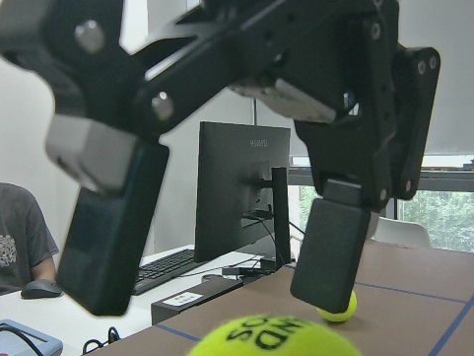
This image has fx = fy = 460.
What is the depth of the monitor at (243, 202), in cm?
119.5
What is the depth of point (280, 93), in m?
0.130
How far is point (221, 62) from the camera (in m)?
0.106
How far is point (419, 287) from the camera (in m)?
0.919
